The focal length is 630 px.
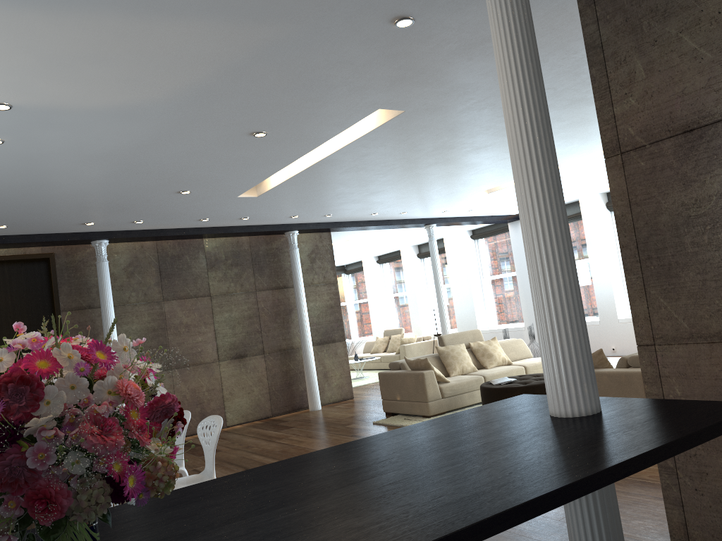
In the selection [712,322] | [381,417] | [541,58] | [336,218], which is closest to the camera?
[712,322]

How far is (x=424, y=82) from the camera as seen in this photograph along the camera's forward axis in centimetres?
456

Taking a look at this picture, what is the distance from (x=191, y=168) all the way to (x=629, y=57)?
13.3 ft

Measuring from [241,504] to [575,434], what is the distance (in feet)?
3.29

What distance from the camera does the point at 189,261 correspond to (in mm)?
9446

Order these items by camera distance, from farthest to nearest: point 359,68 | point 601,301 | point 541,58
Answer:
point 601,301 > point 541,58 > point 359,68

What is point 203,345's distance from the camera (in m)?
9.38

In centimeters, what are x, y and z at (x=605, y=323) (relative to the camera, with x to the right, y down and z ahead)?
(450, 98, 1152)

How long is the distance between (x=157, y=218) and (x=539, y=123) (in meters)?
6.68

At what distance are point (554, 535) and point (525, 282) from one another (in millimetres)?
9833

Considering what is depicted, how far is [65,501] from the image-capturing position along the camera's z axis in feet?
4.00

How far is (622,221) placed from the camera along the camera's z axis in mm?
3299

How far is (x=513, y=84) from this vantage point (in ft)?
7.37

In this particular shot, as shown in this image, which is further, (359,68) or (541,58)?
(541,58)

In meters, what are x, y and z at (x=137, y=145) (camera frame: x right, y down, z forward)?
(-1.80, -1.01, 5.05)

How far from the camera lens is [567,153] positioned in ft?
25.1

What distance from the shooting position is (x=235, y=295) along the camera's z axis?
9.77 metres

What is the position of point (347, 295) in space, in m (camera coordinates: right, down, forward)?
(-0.40, 0.77, 19.29)

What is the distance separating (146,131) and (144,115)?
34 cm

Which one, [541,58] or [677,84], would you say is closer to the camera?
[677,84]

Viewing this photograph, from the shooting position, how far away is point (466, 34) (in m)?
3.83

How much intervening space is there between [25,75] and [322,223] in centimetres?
689

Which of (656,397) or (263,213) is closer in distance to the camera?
(656,397)
